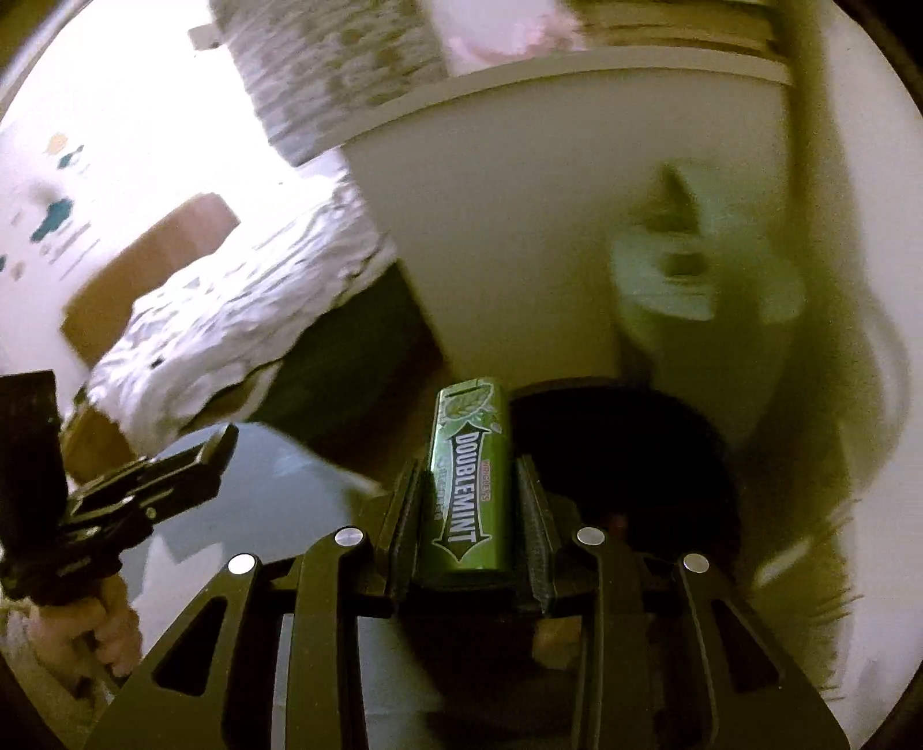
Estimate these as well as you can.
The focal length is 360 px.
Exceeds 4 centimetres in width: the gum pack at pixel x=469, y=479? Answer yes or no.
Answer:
no
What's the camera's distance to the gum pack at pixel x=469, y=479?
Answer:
It's roughly 10.9 centimetres from the lens.
